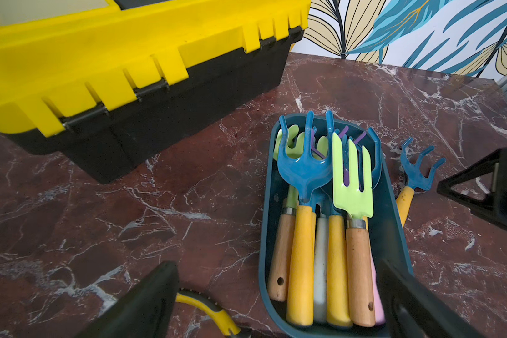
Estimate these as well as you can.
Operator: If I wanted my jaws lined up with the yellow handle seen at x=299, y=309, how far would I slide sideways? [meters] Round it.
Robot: right: 0.02 m
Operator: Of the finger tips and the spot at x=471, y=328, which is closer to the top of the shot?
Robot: the finger tips
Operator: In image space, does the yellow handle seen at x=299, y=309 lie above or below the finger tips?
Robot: below
